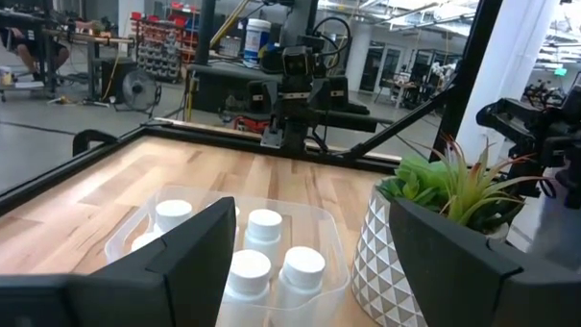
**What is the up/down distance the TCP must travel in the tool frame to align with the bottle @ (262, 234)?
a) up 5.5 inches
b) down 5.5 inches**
b)

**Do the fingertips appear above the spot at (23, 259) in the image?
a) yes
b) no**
a)

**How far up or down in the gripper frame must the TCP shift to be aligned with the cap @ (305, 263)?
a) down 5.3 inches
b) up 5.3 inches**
a)

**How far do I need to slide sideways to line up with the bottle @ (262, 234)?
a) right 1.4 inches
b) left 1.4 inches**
b)

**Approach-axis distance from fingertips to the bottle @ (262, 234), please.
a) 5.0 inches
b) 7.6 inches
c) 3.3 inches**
b)

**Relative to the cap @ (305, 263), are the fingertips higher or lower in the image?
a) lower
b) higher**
b)

